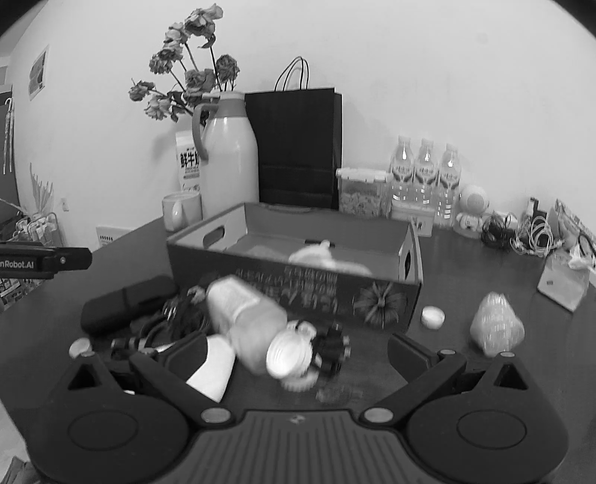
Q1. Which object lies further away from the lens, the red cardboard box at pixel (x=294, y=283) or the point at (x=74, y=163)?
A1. The point at (x=74, y=163)

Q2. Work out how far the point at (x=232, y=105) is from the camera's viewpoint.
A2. Approx. 0.513 meters

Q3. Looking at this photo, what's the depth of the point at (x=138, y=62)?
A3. Approx. 0.718 meters

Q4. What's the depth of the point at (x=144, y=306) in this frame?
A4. Approx. 0.292 meters

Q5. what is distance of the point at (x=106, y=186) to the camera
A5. Approx. 1.028 meters

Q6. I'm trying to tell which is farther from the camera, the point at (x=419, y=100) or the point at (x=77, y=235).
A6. The point at (x=77, y=235)

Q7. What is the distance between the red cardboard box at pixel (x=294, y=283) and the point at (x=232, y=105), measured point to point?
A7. Approx. 0.447 meters

